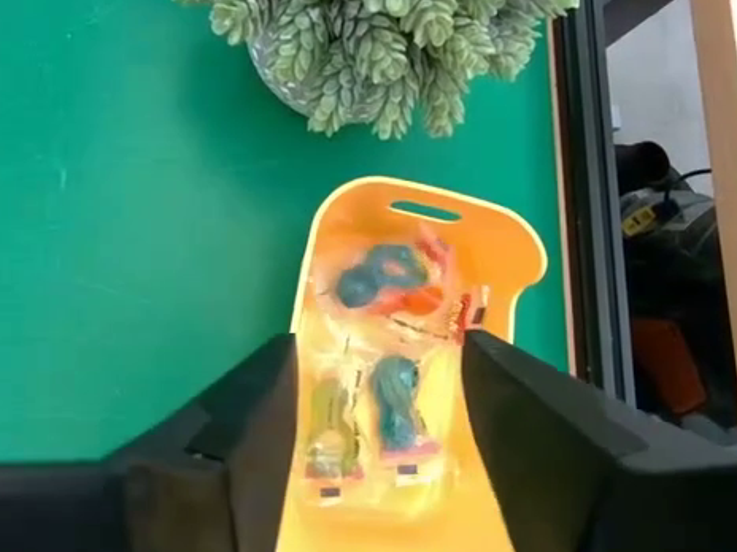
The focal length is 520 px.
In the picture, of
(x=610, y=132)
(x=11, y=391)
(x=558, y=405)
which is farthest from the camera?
(x=610, y=132)

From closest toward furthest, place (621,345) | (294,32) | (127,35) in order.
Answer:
(294,32) → (127,35) → (621,345)

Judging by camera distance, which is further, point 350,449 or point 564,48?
point 564,48

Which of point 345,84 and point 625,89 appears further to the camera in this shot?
point 625,89

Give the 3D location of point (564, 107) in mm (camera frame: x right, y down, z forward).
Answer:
(119, -103, 323)

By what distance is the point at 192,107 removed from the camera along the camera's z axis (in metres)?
0.245

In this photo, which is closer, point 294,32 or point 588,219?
point 294,32

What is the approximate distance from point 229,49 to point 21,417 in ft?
0.646

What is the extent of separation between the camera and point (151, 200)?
23.2 centimetres

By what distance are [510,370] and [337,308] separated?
0.159 m

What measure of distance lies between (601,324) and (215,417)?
26.6cm

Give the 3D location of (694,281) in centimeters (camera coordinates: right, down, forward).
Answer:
(44.4, 0.8, 73.4)

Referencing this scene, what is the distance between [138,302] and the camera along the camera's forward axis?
0.224m

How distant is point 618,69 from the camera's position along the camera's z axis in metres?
1.443

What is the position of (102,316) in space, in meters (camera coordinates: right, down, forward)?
(-0.117, 0.018, 0.218)

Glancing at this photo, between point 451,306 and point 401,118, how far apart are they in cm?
10.0

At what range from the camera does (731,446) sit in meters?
0.845

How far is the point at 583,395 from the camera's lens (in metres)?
0.077

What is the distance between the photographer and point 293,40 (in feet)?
0.564

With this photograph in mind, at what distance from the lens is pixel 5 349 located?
203 millimetres

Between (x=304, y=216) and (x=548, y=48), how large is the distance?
0.194 m

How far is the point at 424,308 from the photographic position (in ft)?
0.819

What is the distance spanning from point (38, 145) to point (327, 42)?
14.1 cm
